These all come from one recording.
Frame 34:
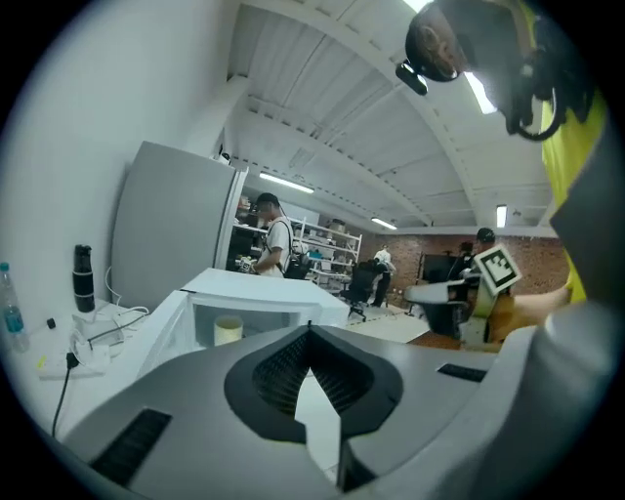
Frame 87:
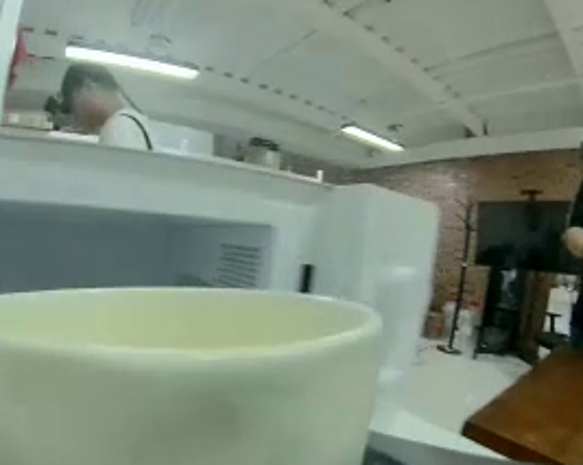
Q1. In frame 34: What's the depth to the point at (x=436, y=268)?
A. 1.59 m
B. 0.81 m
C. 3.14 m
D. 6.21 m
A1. C. 3.14 m

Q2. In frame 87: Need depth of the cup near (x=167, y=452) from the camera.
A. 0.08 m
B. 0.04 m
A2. B. 0.04 m

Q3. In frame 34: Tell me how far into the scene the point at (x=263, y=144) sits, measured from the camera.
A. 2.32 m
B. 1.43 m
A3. A. 2.32 m

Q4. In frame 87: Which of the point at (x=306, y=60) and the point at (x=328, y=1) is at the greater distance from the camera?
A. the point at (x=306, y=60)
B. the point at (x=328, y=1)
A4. A. the point at (x=306, y=60)

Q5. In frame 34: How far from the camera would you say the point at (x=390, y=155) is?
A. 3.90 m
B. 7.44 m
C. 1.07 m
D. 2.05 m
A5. D. 2.05 m

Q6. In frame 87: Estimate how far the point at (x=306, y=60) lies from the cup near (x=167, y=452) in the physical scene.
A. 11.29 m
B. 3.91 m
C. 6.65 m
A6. B. 3.91 m

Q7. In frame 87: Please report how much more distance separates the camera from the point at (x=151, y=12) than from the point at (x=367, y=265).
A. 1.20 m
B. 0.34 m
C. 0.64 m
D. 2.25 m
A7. D. 2.25 m

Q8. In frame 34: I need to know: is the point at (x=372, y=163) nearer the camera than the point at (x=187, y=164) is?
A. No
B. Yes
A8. A. No

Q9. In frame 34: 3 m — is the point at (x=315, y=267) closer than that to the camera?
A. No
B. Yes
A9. A. No

